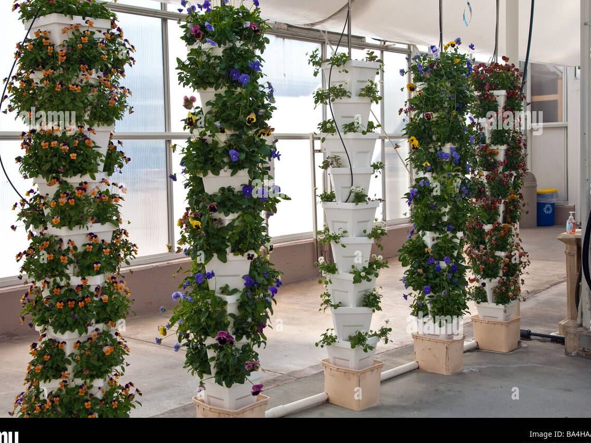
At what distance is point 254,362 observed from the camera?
289 centimetres

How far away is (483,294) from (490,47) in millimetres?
2734

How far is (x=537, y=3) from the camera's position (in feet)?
19.5

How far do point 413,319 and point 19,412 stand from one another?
10.6 ft

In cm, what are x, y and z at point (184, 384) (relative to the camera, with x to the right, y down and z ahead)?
(-78, 115, 441)

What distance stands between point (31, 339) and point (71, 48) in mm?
3710

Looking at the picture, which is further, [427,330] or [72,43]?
[427,330]

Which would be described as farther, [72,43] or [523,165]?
[523,165]

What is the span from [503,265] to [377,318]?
1.84m

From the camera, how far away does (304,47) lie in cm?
852

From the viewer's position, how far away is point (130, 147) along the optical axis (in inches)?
255

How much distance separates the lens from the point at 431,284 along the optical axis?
4.25 metres

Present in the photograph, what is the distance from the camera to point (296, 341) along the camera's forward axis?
18.2 feet

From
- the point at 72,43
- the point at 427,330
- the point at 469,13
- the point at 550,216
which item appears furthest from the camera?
the point at 550,216

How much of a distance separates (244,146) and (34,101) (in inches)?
35.1

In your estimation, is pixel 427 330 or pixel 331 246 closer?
pixel 331 246

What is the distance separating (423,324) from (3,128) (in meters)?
4.00

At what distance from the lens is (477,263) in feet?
16.2

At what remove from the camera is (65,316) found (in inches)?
98.9

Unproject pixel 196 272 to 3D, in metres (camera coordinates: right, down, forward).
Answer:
(-0.45, 0.23, 2.85)

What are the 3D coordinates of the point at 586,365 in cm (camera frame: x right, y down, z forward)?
(209, 103, 455)

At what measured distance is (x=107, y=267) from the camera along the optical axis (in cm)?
261

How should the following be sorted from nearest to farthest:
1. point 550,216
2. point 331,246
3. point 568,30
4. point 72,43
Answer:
1. point 72,43
2. point 331,246
3. point 568,30
4. point 550,216
